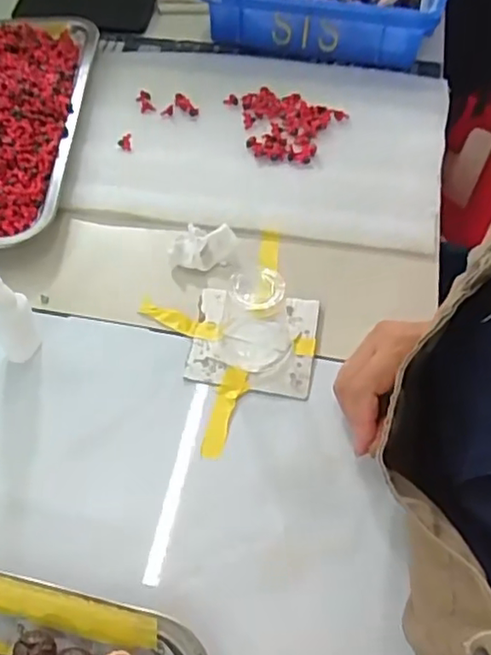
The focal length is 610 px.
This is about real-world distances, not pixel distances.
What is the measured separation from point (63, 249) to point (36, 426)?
0.168m

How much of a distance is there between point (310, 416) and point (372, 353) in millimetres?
63

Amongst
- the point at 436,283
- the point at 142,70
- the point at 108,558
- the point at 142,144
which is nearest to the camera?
the point at 108,558

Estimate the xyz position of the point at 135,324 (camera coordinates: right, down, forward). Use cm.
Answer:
(-8.9, -0.2, 47.8)

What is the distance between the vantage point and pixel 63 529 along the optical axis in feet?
1.222

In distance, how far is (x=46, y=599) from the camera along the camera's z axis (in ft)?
1.083

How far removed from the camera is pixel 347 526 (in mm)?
392

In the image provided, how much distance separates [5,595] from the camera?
332 millimetres

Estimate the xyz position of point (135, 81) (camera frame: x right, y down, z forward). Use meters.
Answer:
(-0.118, -0.258, 0.652)

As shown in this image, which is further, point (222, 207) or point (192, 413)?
point (222, 207)

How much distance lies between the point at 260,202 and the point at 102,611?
0.372 meters

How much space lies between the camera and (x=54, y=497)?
1.266 ft

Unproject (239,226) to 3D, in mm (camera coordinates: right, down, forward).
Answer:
(-7, -86, 541)

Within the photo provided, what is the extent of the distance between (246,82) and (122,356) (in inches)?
14.23

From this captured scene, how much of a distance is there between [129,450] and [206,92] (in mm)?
410

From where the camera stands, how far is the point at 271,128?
616 mm

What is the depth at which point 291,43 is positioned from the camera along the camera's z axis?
27.58 inches

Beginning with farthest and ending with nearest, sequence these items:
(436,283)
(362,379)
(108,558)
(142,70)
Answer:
(142,70) > (436,283) > (362,379) > (108,558)

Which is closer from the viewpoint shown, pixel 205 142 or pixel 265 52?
pixel 205 142

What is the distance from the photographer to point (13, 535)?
370mm

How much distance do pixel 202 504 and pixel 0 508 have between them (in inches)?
5.33

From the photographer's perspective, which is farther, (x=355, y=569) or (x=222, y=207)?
(x=222, y=207)

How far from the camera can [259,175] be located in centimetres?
58.4
